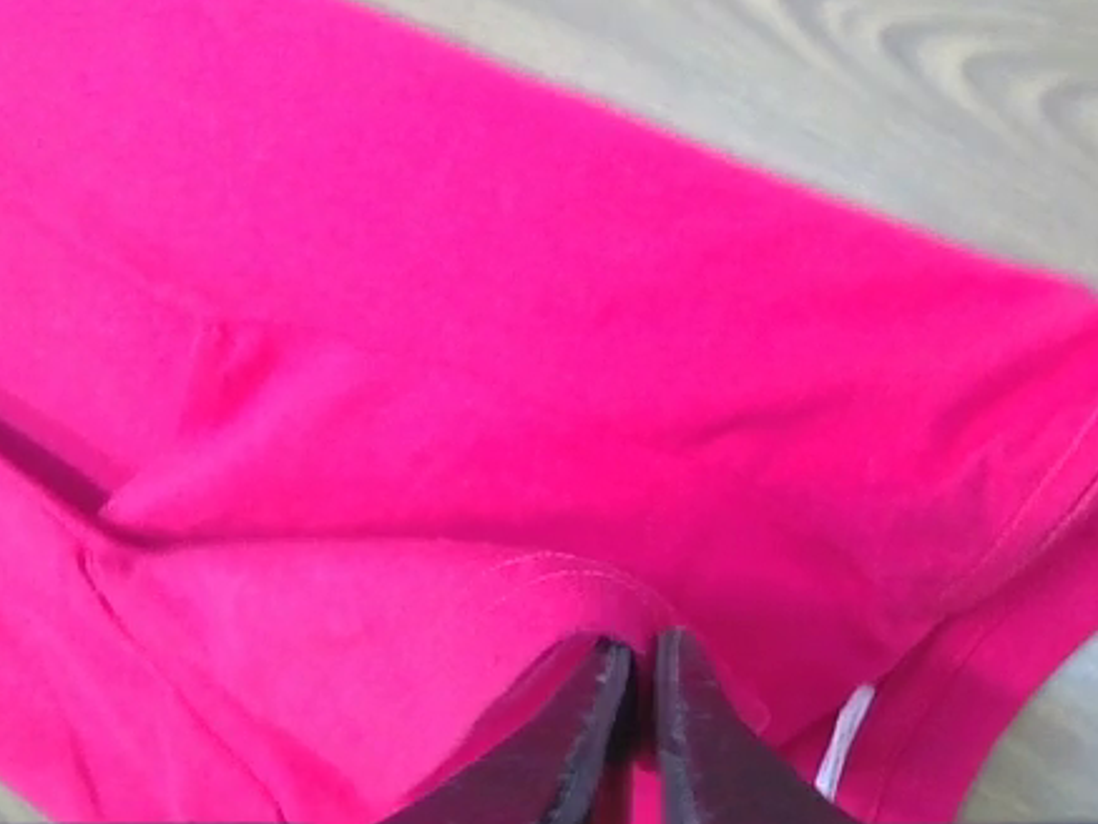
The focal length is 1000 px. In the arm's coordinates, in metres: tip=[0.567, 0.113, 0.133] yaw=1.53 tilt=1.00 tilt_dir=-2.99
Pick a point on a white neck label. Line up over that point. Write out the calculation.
White neck label: at (842, 742)
Where the gripper would land: (763, 642)
Gap right in the image ≈ 0.017 m
Gap up in the image ≈ -0.023 m
Image right, in the arm's axes = (cos(yaw), sin(yaw)) = (cos(1.53), sin(1.53)) = (0.041, 0.999)
Image up, in the arm's axes = (-sin(yaw), cos(yaw)) = (-0.999, 0.041)
Move = gap right * image right + gap up * image up = 0.017 * (0.041, 0.999) + (-0.023) * (-0.999, 0.041) = (0.024, 0.016) m
Goal = tip + move = (0.567, 0.113) + (0.024, 0.016) = (0.591, 0.129) m
Length of the move = sqrt(0.024^2 + 0.016^2) = 0.029 m
Already lined up (within 0.02 m)? 0.029 >= 0.02, so no
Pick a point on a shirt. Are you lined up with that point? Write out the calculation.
Shirt: at (498, 345)
Where the gripper would land: (763, 642)
Gap right in the image ≈ -0.068 m
Gap up in the image ≈ 0.075 m
Image right, in the arm's axes = (cos(yaw), sin(yaw)) = (cos(1.53), sin(1.53)) = (0.041, 0.999)
Image up, in the arm's axes = (-sin(yaw), cos(yaw)) = (-0.999, 0.041)
Move = gap right * image right + gap up * image up = -0.068 * (0.041, 0.999) + 0.075 * (-0.999, 0.041) = (-0.078, -0.065) m
Goal = tip + move = (0.567, 0.113) + (-0.078, -0.065) = (0.489, 0.048) m
Length of the move = sqrt((-0.078)^2 + (-0.065)^2) = 0.102 m
Lined up (within 0.02 m)? 0.102 >= 0.02, so no
